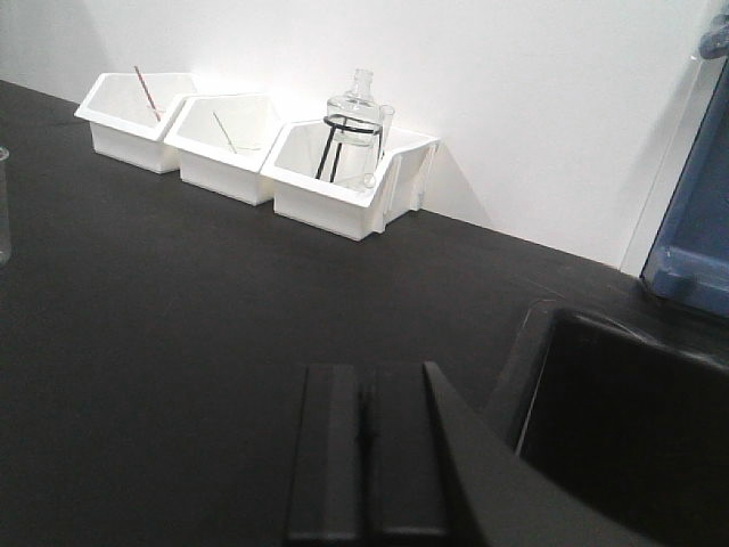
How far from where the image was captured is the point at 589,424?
0.587 meters

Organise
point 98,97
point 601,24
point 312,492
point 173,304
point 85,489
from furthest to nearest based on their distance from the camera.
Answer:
point 98,97
point 601,24
point 173,304
point 85,489
point 312,492

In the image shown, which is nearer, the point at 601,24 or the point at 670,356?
the point at 670,356

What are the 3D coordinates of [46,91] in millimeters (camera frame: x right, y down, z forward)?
(-620, -319, 1106)

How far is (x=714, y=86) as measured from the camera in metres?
0.646

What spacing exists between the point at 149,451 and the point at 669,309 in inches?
21.98

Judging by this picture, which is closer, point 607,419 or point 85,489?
point 85,489

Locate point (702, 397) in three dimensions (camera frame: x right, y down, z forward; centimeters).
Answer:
(31.7, 13.3, 53.3)

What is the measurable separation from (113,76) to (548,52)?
23.57 inches

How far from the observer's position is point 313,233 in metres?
0.680

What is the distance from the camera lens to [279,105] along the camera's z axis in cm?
89.4

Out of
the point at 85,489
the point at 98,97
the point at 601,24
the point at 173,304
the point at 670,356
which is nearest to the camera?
the point at 85,489

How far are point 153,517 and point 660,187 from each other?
0.663 m

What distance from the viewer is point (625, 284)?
0.689 metres

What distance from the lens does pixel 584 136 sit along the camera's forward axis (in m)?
0.722

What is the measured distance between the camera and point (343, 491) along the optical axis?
8.1 cm

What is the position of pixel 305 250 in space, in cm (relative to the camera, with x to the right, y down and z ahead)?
(-6.5, -0.6, 62.7)

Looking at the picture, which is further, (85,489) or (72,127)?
(72,127)

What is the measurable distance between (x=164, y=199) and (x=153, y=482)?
45.2 cm

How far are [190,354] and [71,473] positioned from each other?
12.4 cm

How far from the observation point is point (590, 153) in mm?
724

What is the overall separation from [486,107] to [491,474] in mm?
738

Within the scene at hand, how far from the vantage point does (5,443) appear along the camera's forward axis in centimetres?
31.5
